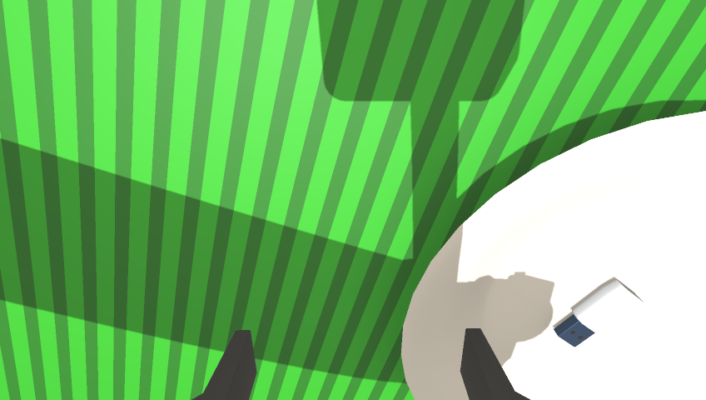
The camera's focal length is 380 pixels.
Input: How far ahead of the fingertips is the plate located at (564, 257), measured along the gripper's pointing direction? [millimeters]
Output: 36
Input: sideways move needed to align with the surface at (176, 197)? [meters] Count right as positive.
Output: -0.071
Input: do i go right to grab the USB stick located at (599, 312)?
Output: Yes.
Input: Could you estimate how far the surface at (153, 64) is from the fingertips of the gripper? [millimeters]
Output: 119
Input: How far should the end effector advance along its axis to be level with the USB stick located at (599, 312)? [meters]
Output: 0.030
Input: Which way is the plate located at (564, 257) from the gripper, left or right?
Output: right
